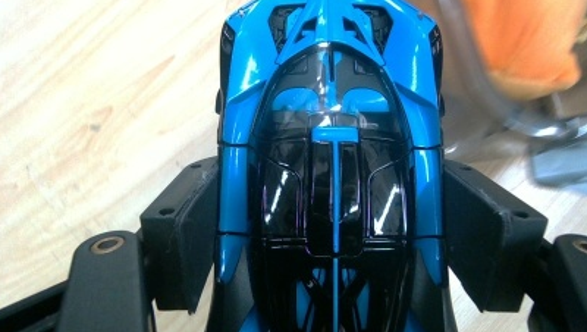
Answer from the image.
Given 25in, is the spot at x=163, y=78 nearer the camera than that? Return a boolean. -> true
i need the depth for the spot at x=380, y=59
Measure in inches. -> 3.5
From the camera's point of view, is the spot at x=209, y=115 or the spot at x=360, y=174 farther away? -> spot at x=209, y=115
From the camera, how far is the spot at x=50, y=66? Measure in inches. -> 11.6
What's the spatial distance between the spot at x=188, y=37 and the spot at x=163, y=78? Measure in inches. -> 1.8
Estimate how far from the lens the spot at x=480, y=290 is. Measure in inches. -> 2.9
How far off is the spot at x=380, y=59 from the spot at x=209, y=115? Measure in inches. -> 8.3
